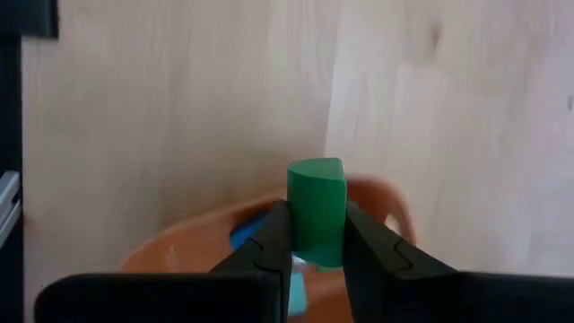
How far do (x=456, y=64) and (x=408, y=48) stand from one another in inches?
1.53

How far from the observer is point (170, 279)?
1.41 inches

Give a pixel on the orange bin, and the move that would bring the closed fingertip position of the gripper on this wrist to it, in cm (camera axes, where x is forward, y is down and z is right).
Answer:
(180, 256), offset (8.3, 4.4, -8.3)

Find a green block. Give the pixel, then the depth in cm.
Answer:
(316, 213), 8.7 cm

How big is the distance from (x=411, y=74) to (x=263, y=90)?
0.344 feet

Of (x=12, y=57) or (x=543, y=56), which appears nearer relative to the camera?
(x=12, y=57)

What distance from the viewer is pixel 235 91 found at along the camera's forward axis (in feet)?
0.610

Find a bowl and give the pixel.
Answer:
[377,202]

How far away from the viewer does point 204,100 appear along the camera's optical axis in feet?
0.602

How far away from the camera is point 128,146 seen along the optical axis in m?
0.180

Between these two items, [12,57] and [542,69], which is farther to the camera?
[542,69]

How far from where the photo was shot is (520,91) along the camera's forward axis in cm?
21.9

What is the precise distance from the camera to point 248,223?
0.627 feet

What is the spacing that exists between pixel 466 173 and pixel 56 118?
28.1 centimetres

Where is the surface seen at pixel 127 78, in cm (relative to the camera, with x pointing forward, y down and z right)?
(17.5, -5.1, -9.8)

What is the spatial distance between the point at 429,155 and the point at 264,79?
0.131 m

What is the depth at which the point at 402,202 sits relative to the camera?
0.702 ft

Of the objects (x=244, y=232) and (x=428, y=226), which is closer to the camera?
(x=244, y=232)

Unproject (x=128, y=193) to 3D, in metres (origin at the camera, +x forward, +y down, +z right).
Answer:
(0.183, 0.020, -0.102)

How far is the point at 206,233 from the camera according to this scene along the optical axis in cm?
19.3
